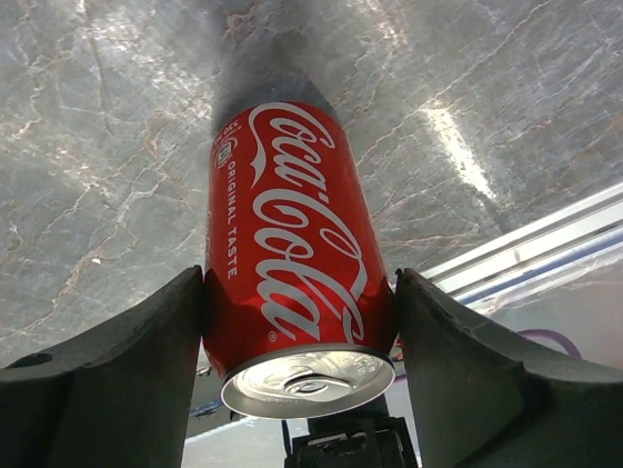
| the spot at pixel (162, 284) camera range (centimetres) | 27.6 |
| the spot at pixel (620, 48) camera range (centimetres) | 18.9 |
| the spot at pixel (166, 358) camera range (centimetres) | 10.1 |
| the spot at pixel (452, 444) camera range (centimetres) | 9.2 |
